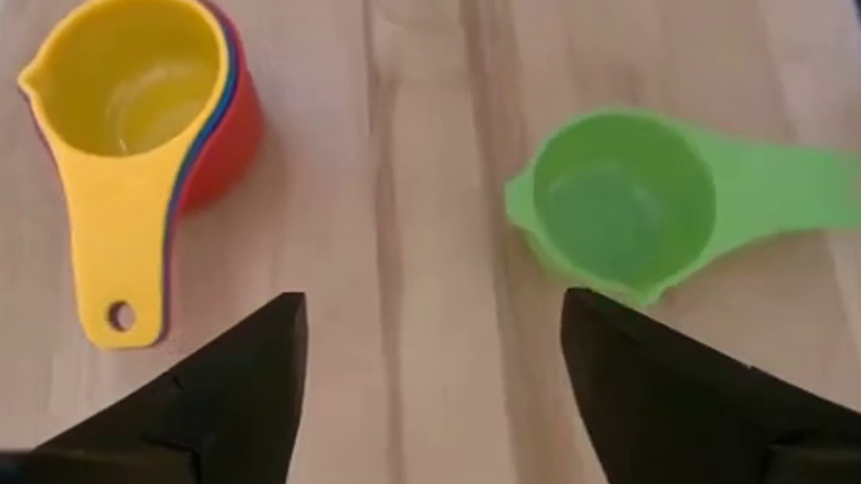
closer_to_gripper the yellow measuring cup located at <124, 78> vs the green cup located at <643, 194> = the green cup
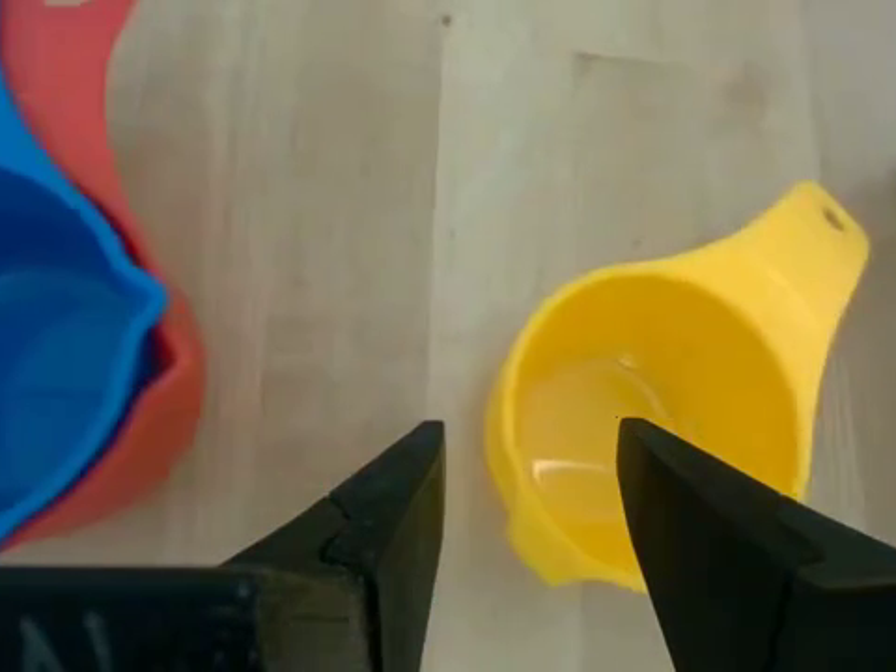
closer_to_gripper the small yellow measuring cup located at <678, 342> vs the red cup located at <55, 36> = the small yellow measuring cup
